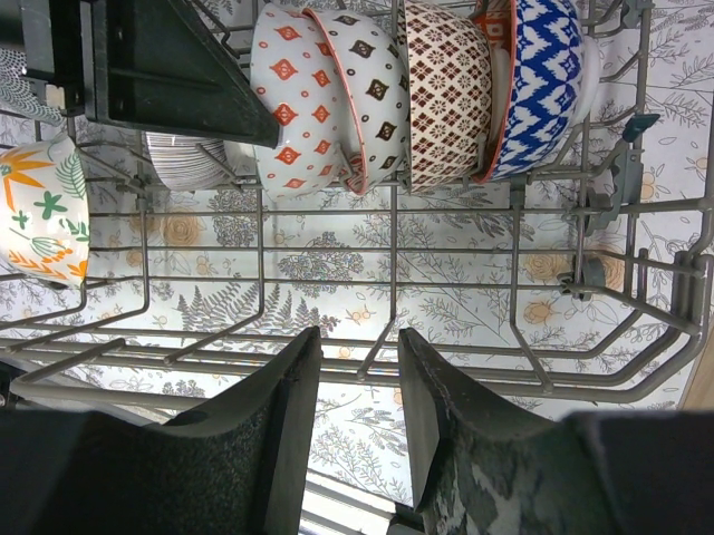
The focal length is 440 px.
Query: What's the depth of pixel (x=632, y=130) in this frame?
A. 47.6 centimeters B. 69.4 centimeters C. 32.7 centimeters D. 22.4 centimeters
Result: D
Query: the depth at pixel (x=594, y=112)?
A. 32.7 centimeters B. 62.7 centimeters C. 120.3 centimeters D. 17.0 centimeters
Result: A
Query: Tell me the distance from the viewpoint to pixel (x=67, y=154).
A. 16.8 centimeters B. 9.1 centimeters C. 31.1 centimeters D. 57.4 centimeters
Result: C
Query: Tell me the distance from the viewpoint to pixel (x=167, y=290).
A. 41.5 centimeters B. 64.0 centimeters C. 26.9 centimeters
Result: A
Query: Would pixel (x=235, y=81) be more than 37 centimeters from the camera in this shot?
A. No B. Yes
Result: A
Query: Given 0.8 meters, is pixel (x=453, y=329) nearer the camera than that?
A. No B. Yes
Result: B
